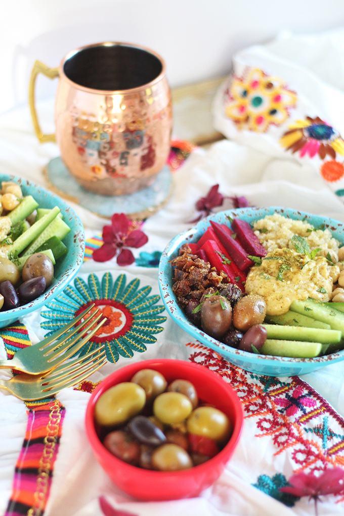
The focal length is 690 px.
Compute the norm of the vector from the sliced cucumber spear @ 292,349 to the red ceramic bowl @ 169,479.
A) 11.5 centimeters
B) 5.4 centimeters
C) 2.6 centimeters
A)
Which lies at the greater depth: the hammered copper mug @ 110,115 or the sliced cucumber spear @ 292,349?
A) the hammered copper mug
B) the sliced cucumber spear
A)
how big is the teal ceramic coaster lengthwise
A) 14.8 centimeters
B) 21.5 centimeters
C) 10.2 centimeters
C)
